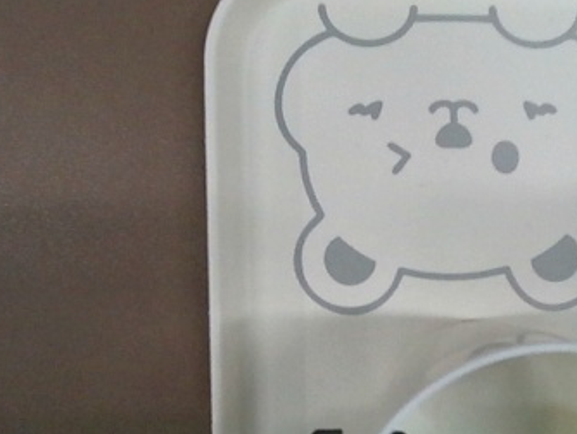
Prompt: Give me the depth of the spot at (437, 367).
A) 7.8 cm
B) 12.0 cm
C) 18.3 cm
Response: C

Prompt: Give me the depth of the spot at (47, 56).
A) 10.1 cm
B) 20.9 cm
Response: B

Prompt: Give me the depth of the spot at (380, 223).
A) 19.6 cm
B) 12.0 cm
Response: A

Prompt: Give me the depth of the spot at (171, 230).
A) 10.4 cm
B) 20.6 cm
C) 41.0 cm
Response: B

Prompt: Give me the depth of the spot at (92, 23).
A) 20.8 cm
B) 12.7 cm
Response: A

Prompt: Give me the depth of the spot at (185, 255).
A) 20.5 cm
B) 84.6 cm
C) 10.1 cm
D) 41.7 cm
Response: A

